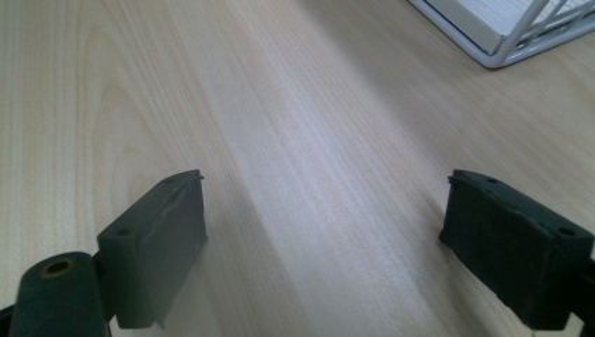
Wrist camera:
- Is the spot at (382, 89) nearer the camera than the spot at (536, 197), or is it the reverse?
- The spot at (536, 197)
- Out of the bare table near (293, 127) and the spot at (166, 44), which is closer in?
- The bare table near (293, 127)
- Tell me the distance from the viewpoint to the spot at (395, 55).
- 19.1 cm
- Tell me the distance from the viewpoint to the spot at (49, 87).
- 16.7 cm
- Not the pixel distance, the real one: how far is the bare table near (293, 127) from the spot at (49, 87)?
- 13.7 cm
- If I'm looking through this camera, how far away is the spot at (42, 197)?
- 13.5 cm
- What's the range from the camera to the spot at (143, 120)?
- 15.8 cm
